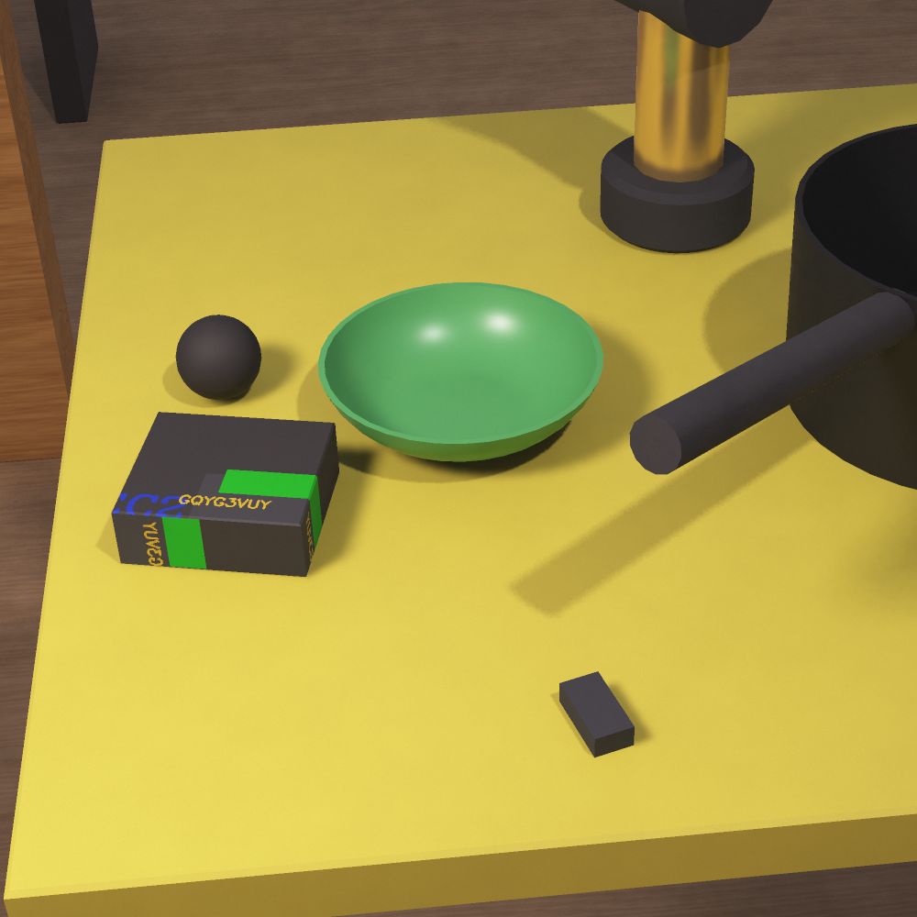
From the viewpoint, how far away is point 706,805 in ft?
2.110

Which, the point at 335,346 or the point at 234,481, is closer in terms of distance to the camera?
the point at 234,481

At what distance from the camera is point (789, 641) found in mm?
709

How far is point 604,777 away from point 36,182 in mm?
1695

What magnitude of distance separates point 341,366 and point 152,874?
11.14 inches

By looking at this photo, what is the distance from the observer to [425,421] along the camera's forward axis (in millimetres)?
825

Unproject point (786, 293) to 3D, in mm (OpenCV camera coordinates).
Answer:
(166, -83, 909)

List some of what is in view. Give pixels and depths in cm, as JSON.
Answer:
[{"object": "bowl", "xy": [460, 370], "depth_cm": 85.7}, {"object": "ball", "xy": [218, 357], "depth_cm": 82.3}]

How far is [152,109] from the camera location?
315.6 cm

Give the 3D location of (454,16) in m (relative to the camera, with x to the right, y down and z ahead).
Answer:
(-0.008, -0.842, 3.430)

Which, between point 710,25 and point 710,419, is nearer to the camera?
point 710,419

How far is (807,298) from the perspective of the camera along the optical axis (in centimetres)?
78.4

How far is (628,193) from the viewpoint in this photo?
93.1 cm

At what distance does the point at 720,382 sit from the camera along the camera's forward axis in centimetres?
64.6

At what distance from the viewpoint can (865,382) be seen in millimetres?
767

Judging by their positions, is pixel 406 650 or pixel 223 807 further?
pixel 406 650

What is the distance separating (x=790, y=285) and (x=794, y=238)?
2.7 centimetres

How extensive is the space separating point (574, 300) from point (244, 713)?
1.045 feet
